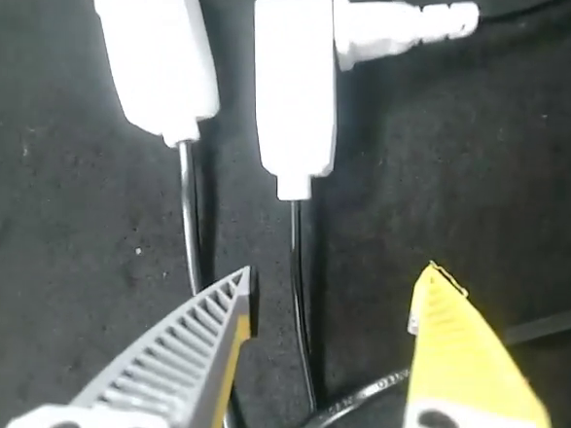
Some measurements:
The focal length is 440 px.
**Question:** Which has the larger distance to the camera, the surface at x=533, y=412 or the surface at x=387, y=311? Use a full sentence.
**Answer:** Depth comparison of the surface at x=533, y=412 and the surface at x=387, y=311: the farther is the surface at x=387, y=311.

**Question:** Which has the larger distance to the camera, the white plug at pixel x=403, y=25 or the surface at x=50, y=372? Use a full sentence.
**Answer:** Depth comparison of the white plug at pixel x=403, y=25 and the surface at x=50, y=372: the farther is the surface at x=50, y=372.

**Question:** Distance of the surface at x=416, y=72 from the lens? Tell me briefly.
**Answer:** The camera depth at the surface at x=416, y=72 is 13.6 centimeters.

